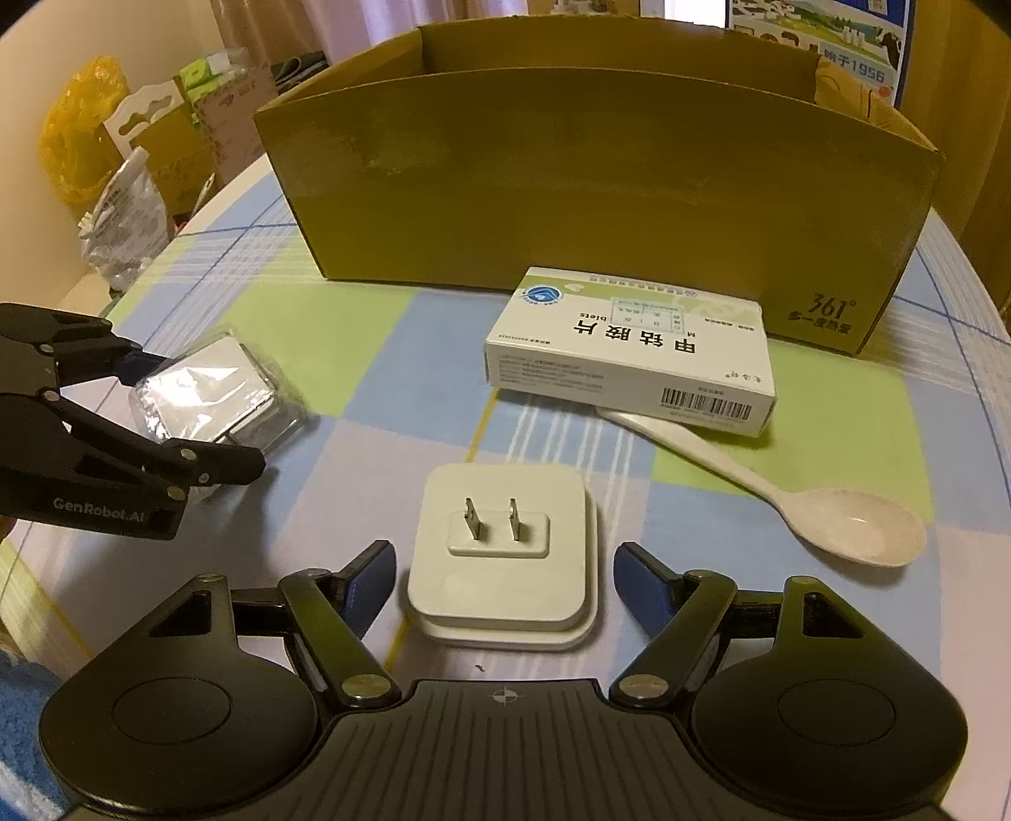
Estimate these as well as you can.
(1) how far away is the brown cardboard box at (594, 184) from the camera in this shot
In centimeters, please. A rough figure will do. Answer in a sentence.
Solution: It's about 19 cm away.
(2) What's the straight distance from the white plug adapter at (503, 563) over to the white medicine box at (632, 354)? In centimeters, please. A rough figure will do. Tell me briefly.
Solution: Around 10 cm, point to point.
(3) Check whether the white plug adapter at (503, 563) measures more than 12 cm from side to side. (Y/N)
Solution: N
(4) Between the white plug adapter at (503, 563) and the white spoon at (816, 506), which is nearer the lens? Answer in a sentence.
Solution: The white plug adapter is the nearer one.
